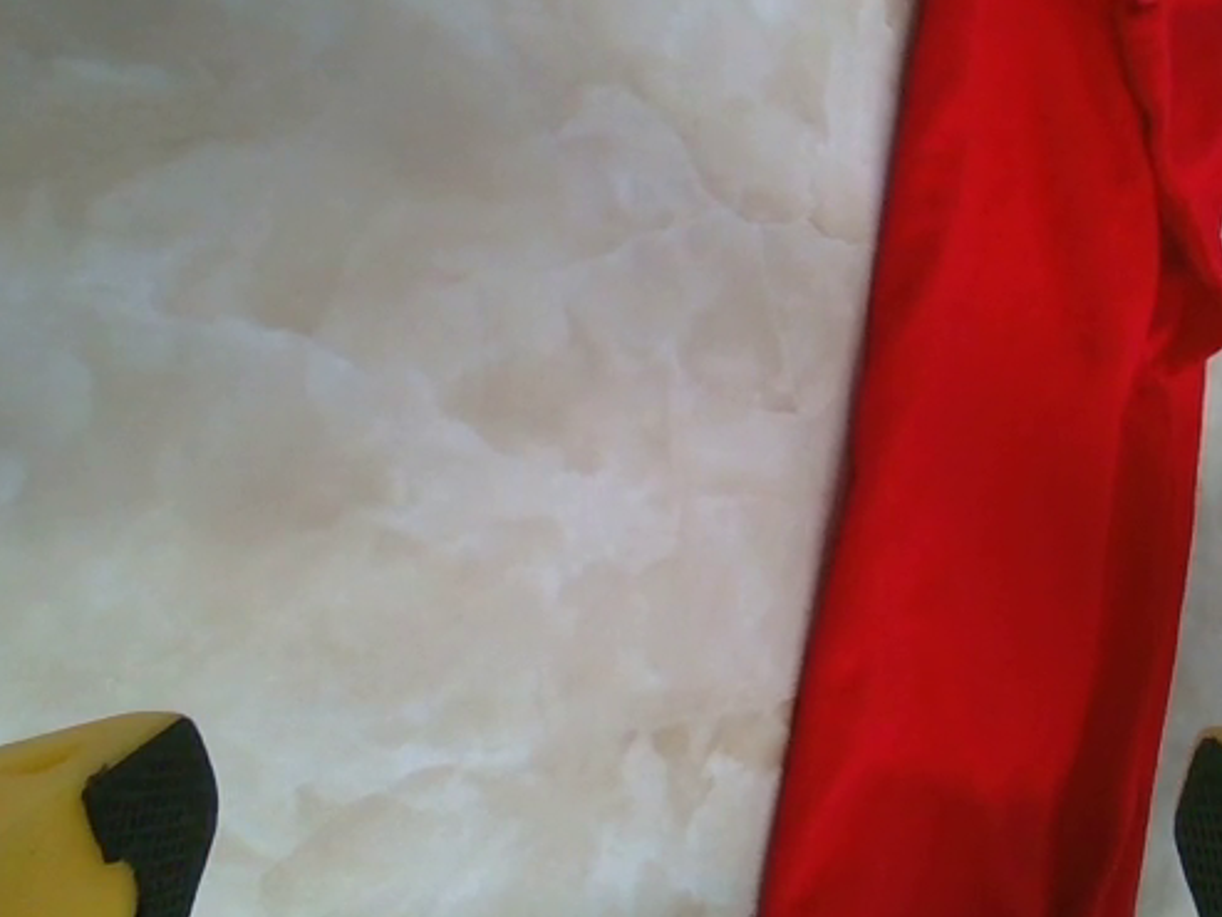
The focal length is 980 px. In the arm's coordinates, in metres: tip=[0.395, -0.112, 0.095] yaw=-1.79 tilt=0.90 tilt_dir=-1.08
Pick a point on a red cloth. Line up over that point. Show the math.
Red cloth: at (1094, 73)
Going straight down, the gripper lands at: (340, 663)
Offset right in the image ≈ 0.204 m
Offset up in the image ≈ 0.147 m
Image right, in the arm's axes = (cos(yaw), sin(yaw)) = (cos(-1.79), sin(-1.79)) = (-0.217, -0.976)
Image up, in the arm's axes = (-sin(yaw), cos(yaw)) = (0.976, -0.217)
Move = offset right · image right + offset up · image up = 0.204 · (-0.217, -0.976) + 0.147 · (0.976, -0.217) = (0.099, -0.231) m
Target = tip + move = (0.395, -0.112) + (0.099, -0.231) = (0.494, -0.343) m
Length of the move = √(0.099² + (-0.231)²) = 0.251 m
Already lined up (within 0.02 m)? 0.251 ≥ 0.02, so no
